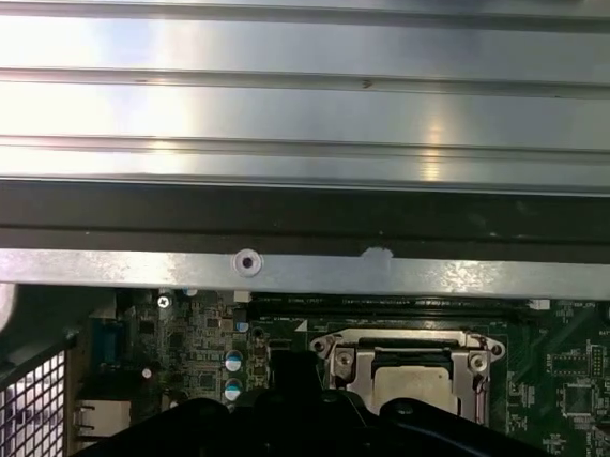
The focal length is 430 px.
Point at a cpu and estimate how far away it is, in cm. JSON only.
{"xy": [416, 386], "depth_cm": 21.4}
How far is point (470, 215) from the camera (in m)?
0.074
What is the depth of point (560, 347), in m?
0.224
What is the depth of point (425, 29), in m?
0.255
